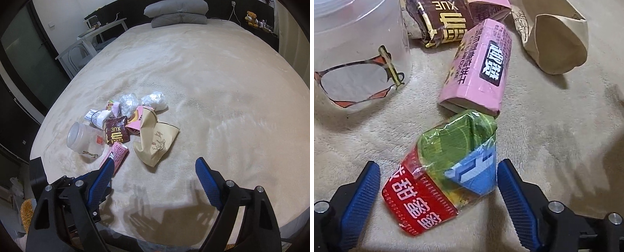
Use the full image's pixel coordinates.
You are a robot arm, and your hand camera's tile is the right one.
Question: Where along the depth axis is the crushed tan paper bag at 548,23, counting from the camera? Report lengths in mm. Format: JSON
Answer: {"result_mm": 143}

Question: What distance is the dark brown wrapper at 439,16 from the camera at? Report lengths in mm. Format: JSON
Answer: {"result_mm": 142}

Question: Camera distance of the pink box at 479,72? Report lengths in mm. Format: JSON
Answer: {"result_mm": 118}

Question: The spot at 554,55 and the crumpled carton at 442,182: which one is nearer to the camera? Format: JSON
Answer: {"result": "crumpled carton at 442,182"}

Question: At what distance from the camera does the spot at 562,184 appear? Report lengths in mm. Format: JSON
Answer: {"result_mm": 146}

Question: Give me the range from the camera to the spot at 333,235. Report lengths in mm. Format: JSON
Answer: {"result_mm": 60}

